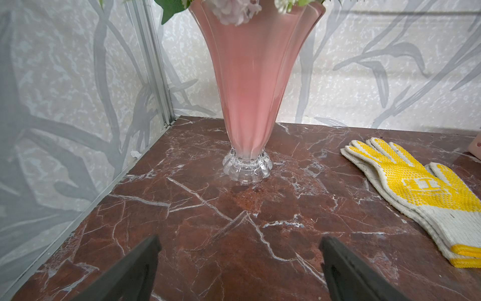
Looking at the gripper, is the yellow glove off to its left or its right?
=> Right
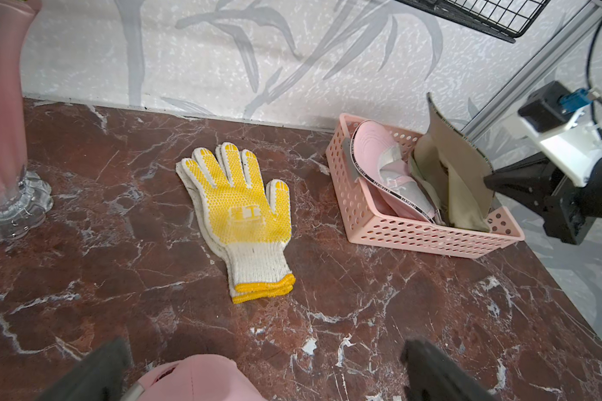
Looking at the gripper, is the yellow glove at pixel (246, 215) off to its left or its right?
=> Left
